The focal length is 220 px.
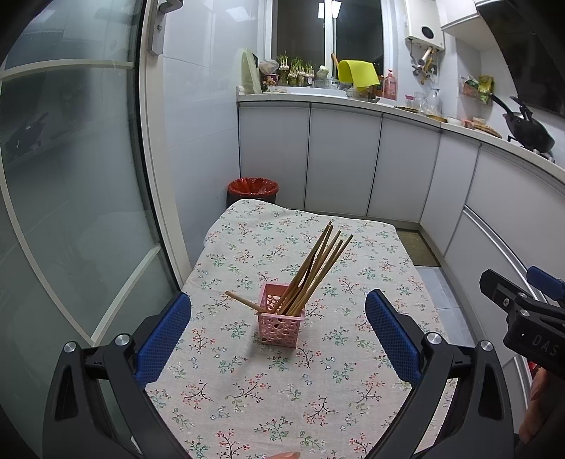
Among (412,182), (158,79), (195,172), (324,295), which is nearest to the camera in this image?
(158,79)

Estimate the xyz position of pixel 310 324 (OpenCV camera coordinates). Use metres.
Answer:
(0.065, 0.186, 0.414)

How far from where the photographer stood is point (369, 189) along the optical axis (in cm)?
120.4

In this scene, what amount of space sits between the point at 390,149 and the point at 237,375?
1255 mm

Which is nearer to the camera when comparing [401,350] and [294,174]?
[401,350]

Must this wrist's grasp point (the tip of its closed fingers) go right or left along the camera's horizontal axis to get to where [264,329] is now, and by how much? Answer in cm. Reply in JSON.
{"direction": "left", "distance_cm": 2.3}

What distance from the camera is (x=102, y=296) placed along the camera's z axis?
0.821 ft

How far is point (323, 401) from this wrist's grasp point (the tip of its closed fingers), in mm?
286

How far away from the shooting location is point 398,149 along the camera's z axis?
104.4 cm

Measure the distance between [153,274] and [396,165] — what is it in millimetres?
1274

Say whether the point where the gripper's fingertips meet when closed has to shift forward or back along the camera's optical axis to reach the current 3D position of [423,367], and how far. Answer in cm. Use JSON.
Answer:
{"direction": "back", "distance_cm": 7.6}

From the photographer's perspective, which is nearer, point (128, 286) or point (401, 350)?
point (401, 350)

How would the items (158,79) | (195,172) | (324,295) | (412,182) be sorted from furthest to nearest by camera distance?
(412,182) > (195,172) > (324,295) > (158,79)

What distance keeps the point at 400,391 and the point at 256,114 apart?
128.0 cm

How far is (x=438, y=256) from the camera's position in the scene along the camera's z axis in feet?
3.39

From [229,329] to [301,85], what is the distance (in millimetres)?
1700

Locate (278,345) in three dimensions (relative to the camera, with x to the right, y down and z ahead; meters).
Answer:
(0.000, 0.210, 0.369)

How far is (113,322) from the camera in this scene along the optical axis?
10.20 inches

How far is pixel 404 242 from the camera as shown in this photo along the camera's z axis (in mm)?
1211

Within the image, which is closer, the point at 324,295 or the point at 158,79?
the point at 158,79

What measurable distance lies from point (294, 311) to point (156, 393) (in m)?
0.29

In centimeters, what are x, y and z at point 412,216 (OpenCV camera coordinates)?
(88.9, -10.8, 124.9)

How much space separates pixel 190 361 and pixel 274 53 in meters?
2.00

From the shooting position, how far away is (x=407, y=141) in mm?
1006

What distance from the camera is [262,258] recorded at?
58.4 centimetres

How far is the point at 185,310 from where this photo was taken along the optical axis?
0.10 metres

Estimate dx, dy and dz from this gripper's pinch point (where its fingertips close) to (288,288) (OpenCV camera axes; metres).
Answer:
(0.017, 0.060, 0.236)
